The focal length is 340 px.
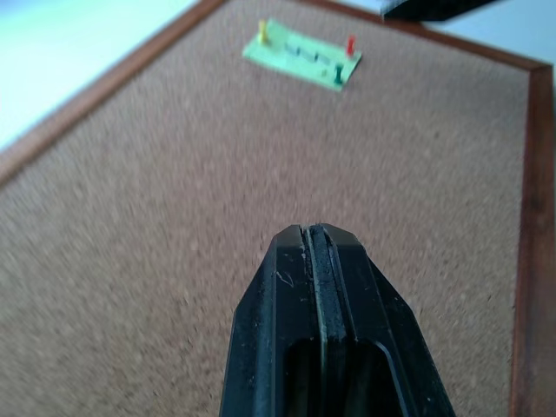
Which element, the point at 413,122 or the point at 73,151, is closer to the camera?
the point at 73,151

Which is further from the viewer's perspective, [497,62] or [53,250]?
[497,62]

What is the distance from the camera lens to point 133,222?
176 mm

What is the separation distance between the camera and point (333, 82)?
253 millimetres

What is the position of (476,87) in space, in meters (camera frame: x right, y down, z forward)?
(0.152, -0.094, 0.259)

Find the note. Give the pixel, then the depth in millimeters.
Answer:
[302,62], 264 millimeters

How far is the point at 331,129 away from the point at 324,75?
5.8cm

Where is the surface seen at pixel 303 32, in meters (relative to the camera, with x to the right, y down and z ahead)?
(0.022, -0.151, 0.290)

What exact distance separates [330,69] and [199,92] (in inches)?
3.97

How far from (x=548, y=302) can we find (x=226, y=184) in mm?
166

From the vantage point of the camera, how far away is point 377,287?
2.70 inches

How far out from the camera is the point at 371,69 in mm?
265

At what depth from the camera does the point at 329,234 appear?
8.2cm

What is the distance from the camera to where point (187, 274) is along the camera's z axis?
0.533 feet

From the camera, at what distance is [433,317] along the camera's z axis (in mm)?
155

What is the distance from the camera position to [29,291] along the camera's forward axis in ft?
0.50

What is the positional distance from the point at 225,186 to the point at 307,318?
0.462 ft

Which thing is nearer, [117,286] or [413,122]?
[117,286]
